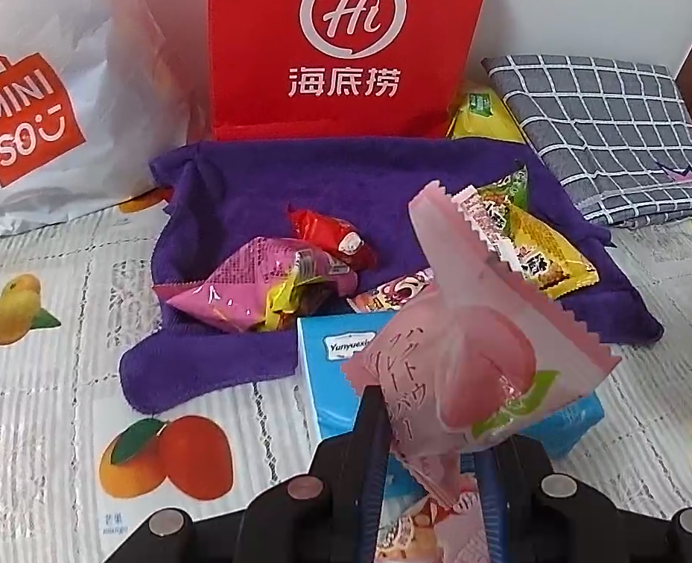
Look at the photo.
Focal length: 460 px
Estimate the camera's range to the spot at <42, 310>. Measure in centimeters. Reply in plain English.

The estimated depth of the spot at <42, 310> from the camera is 29.4 centimetres.

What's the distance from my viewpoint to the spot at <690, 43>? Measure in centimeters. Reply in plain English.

The camera's distance to the spot at <690, 43> comes out to 49.4 centimetres.

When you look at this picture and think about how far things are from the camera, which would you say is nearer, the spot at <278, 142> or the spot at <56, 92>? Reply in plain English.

Weighing the spot at <278, 142> against the spot at <56, 92> for camera distance, the nearer is the spot at <56, 92>.

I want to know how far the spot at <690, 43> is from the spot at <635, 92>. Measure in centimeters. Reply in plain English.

Going straight from the spot at <690, 43> to the spot at <635, 92> covers 18.4 centimetres.

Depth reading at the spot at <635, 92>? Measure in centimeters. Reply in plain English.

From the lens, the spot at <635, 92> is about 49.0 centimetres away.

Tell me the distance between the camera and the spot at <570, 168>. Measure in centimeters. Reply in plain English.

In this image, the depth of the spot at <570, 168> is roughly 40.2 centimetres.

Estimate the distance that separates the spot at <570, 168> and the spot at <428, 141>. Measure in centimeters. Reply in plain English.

The segment joining the spot at <570, 168> and the spot at <428, 141> has a length of 14.4 centimetres.

